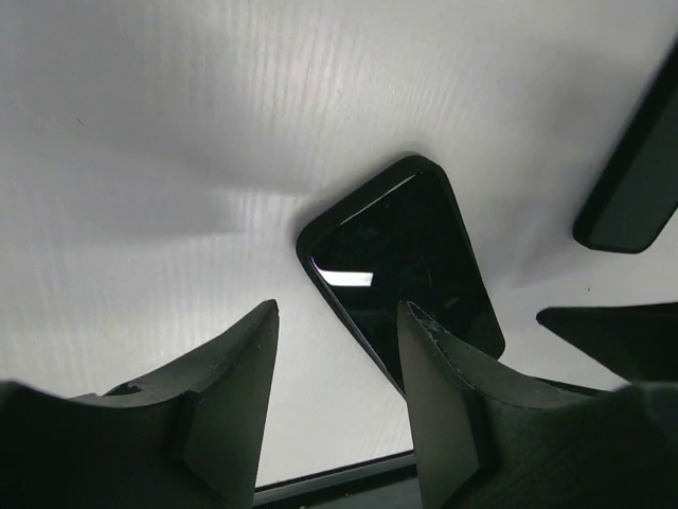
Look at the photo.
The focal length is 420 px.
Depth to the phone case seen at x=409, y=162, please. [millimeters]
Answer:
180 mm
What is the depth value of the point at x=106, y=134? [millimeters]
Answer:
135 mm
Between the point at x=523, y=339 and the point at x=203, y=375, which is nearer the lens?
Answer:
The point at x=203, y=375
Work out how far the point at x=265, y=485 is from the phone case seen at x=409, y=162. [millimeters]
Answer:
228 mm
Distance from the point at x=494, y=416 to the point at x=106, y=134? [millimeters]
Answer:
141 mm
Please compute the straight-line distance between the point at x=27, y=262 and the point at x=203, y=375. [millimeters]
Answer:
109 mm
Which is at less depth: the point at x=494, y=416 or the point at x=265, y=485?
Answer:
The point at x=494, y=416
